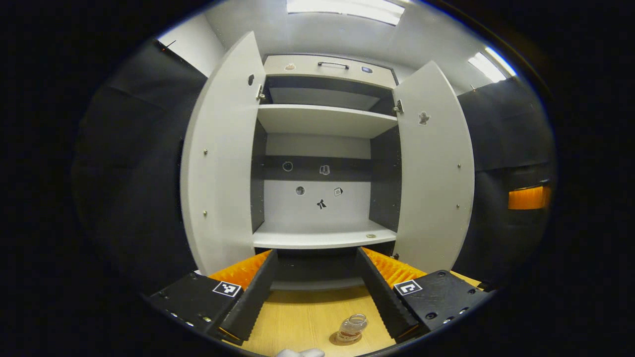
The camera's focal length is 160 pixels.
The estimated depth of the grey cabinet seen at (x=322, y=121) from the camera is 0.512m.
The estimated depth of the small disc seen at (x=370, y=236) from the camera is 0.466m.
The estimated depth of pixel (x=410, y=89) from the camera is 0.355m.
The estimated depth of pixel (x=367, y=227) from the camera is 0.564m.
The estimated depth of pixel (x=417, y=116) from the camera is 0.355m.
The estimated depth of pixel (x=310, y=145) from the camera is 0.667m.
